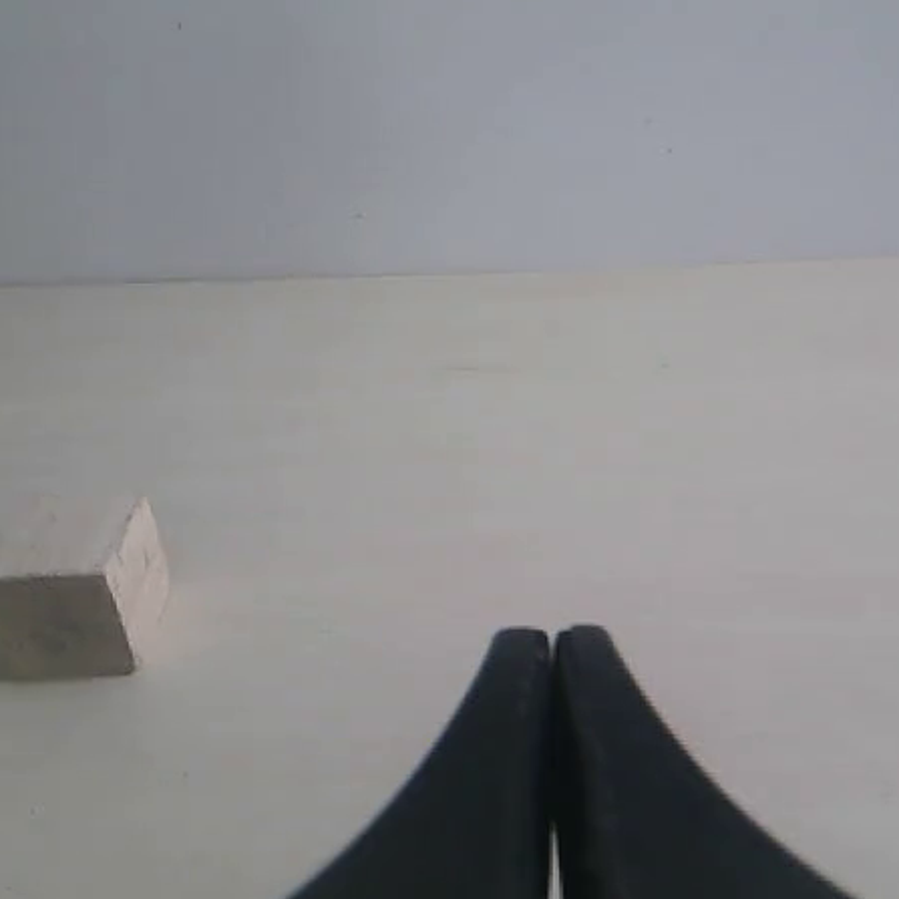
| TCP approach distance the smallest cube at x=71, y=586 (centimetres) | 21.7 |
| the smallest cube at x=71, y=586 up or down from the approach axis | down |
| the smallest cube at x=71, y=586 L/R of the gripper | left |
